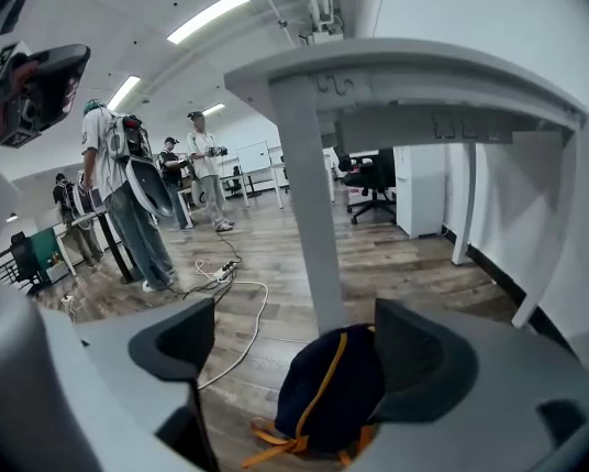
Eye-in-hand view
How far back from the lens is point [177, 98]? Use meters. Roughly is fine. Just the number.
3.10
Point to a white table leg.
[309, 215]
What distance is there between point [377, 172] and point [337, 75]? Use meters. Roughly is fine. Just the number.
1.36
